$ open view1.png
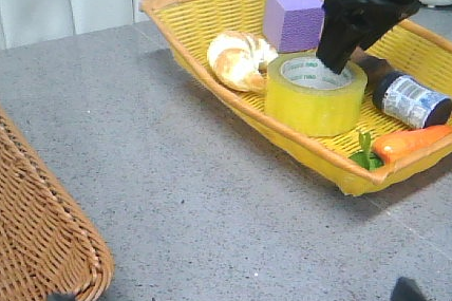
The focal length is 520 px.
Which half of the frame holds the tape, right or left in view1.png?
Right.
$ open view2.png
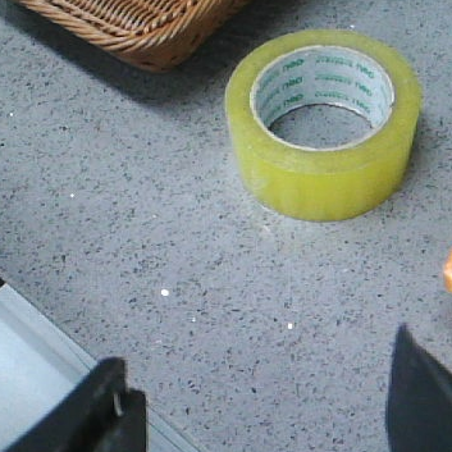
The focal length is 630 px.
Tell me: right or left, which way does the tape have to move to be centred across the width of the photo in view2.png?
Left.
